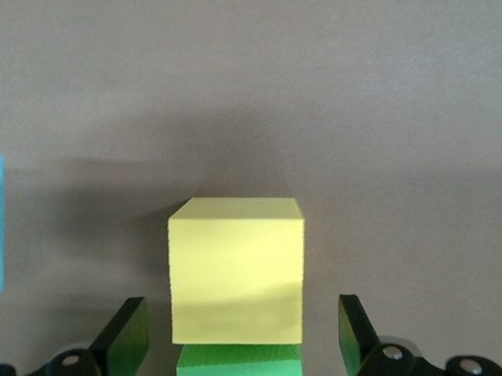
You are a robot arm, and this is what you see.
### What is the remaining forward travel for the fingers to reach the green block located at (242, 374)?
Approximately 1.5 cm

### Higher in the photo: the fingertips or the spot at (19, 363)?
The fingertips

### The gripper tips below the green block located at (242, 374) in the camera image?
No

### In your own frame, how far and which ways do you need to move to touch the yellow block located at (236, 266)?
Left 0.3 cm, up 1.3 cm and forward 1.4 cm

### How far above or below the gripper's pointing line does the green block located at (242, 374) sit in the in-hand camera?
Down 4.2 cm

